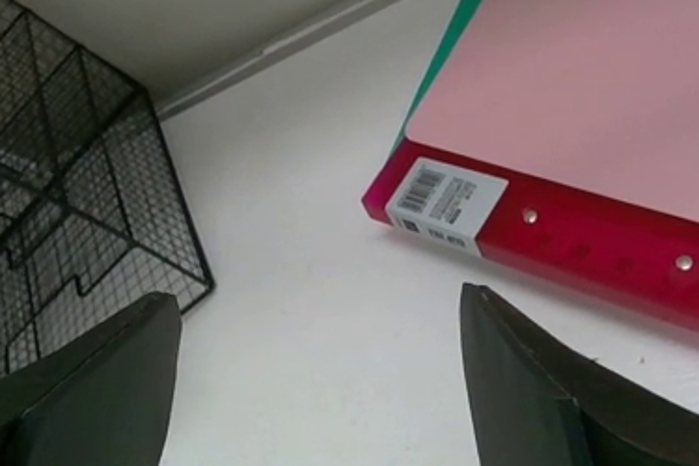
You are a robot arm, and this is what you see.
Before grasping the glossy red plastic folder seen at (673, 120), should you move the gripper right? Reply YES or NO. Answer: YES
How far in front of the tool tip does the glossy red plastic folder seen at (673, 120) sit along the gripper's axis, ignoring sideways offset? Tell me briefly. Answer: 20.6 cm from the fingertips.
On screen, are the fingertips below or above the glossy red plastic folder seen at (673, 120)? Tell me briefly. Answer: In the camera image, the fingertips are below the glossy red plastic folder seen at (673, 120).
